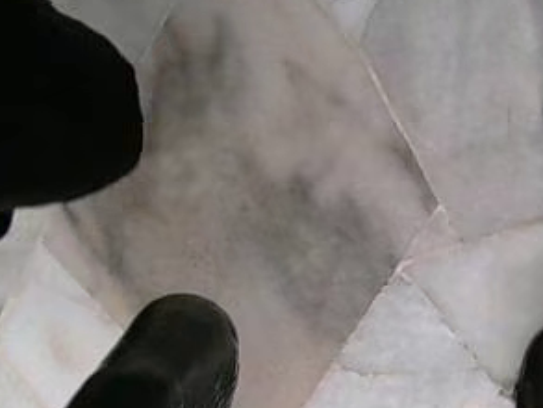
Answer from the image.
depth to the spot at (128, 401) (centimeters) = 7.5
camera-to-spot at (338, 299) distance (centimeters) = 64.6
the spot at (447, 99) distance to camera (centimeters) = 62.3
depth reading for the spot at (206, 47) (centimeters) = 70.3
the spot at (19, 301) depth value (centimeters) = 76.3
